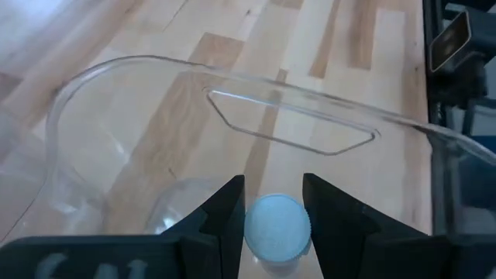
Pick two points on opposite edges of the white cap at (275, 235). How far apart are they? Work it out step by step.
True size ≈ 2.3 cm
Endpoints: (244, 235), (310, 235)
Apparent size = 310 - 244 = 66 px
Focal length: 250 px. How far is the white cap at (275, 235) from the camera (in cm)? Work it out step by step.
Distance from the camera = focal length · true size / apparent size = 250 · 2.3 / 66 = 8.7 cm
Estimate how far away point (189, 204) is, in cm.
18.0
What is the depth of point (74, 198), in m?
0.179
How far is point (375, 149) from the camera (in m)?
0.209
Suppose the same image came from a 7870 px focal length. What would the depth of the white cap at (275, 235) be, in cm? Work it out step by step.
Distance from the camera = focal length · true size / apparent size = 7870 · 2.3 / 66 = 274.3 cm
